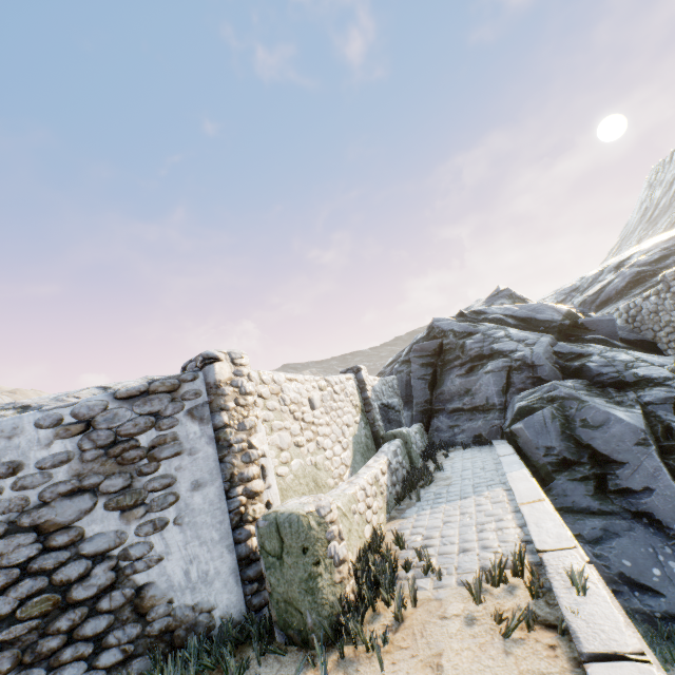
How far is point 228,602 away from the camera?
3668 millimetres

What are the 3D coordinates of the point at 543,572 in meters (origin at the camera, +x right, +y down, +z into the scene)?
(2.04, 2.32, 3.33)

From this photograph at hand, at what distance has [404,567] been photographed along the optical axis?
159 inches

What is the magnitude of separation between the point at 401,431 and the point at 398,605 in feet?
18.8

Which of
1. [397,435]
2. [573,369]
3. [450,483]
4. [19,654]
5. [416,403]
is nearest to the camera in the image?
[19,654]

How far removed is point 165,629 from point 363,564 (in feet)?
7.21

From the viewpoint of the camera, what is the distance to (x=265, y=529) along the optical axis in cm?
355

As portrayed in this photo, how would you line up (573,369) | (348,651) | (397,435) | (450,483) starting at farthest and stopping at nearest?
1. (573,369)
2. (397,435)
3. (450,483)
4. (348,651)

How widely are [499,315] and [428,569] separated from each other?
416 inches

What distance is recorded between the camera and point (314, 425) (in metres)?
6.47

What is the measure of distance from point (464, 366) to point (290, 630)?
9.82m

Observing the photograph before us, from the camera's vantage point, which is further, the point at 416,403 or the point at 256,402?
the point at 416,403

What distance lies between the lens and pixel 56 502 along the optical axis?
3586 millimetres

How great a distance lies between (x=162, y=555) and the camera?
3.66 meters

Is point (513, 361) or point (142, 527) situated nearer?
point (142, 527)

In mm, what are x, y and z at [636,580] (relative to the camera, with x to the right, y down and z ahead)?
(5745, 4671, 6484)

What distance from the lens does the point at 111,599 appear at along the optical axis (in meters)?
3.47

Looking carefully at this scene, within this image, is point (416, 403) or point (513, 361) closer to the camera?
point (513, 361)

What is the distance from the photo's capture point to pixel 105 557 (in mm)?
3553

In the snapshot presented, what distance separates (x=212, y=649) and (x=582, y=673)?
3313 millimetres

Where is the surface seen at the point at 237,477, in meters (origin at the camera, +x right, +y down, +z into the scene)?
(-1.18, 1.65, 3.99)

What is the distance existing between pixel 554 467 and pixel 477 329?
5.41m

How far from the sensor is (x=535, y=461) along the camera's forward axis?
8398 millimetres
